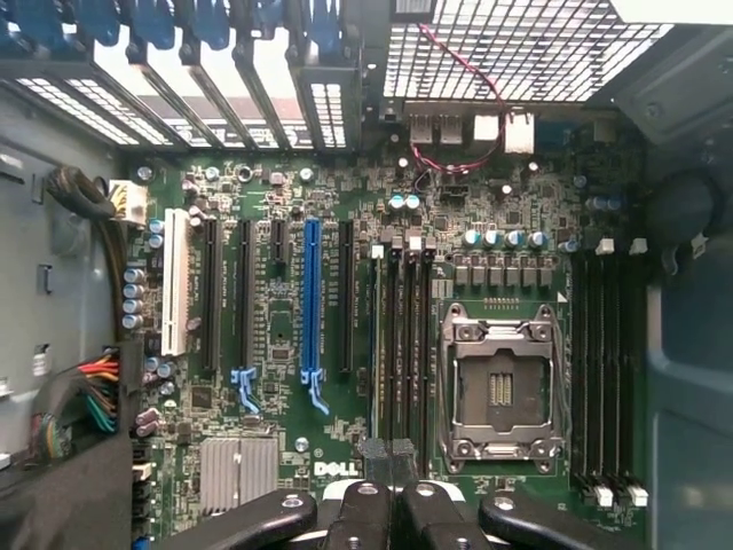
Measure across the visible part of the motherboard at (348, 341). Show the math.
Actual span: about 30.7 cm
Edges: (145, 344), (643, 339)
Span in the image = sqrt((643 - 145)^2 + (344 - 339)^2) = 498 px
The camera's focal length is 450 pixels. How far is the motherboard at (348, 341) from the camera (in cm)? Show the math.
Distance = focal length * actual span / span in the image = 450 * 30.7 / 498 = 27.7 cm
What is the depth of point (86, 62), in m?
0.17
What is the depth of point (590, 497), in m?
0.26
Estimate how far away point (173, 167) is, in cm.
28.0
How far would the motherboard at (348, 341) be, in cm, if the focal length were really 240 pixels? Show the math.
Distance = focal length * actual span / span in the image = 240 * 30.7 / 498 = 14.8 cm
